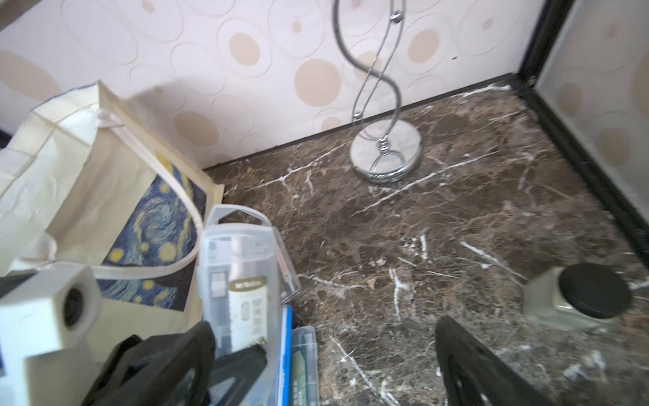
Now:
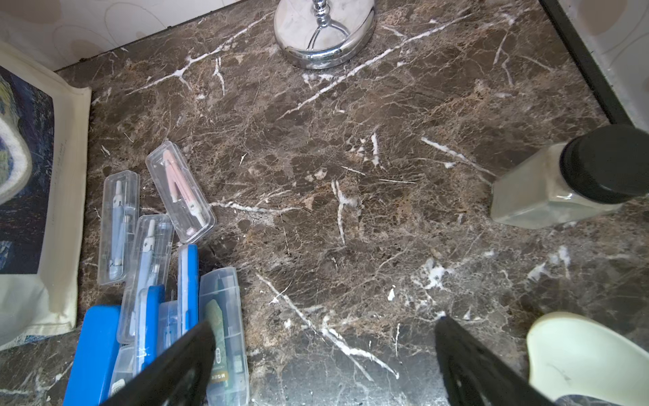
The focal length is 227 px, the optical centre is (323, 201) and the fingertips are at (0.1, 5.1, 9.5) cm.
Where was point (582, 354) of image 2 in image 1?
out of view
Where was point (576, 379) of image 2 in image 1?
out of view
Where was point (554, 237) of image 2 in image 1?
[586, 341]
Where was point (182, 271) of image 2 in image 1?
[282, 324]
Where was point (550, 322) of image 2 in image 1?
out of view
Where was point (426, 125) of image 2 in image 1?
[465, 232]
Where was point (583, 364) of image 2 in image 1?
out of view
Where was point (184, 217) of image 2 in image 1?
[280, 283]
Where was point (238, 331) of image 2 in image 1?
[314, 380]
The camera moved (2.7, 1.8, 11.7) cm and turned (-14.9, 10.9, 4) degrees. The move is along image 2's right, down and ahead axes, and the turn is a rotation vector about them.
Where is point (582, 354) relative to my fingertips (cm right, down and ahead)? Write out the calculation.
In image 1: out of view, so can't triangulate
Depth ≈ 17.5 cm
Right of the camera ≈ 20.0 cm
Down from the camera ≈ 11.0 cm
Offset = (right, down, depth) - fingertips = (20.0, 11.0, 17.5) - (0.1, 5.1, 9.5) = (19.9, 5.9, 8.0) cm
If I closed now, would that point be between the fingertips? no
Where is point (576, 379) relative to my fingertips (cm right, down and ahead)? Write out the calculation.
In image 1: out of view, so can't triangulate
Depth ≈ 18.1 cm
Right of the camera ≈ 20.3 cm
Down from the camera ≈ 13.2 cm
Offset = (right, down, depth) - fingertips = (20.3, 13.2, 18.1) - (0.1, 5.1, 9.5) = (20.2, 8.1, 8.6) cm
If I closed now, would that point be between the fingertips? no
